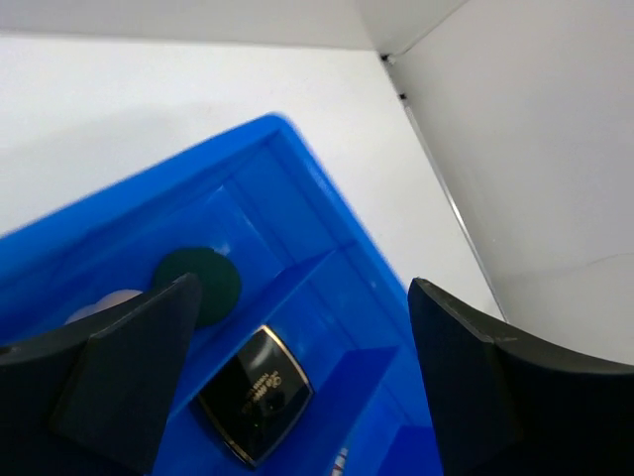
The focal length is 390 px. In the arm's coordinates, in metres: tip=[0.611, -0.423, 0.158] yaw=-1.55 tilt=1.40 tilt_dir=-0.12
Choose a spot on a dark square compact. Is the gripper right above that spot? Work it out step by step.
Dark square compact: at (257, 395)
Spot straight below the gripper: (184, 339)
Gap right in the picture ≈ 0.041 m
Gap up in the picture ≈ -0.030 m
Picture right, in the arm's axes = (cos(yaw), sin(yaw)) = (cos(-1.55), sin(-1.55)) = (0.021, -1.000)
Picture up, in the arm's axes = (-sin(yaw), cos(yaw)) = (1.000, 0.021)
Move = gap right × picture right + gap up × picture up = 0.041 × (0.021, -1.000) + (-0.030) × (1.000, 0.021) = (-0.029, -0.042) m
Target = tip + move = (0.611, -0.423) + (-0.029, -0.042) = (0.582, -0.465) m
Distance to move = √((-0.029)² + (-0.042)²) = 0.051 m
Lined up (within 0.02 m)? 0.051 ≥ 0.02, so no
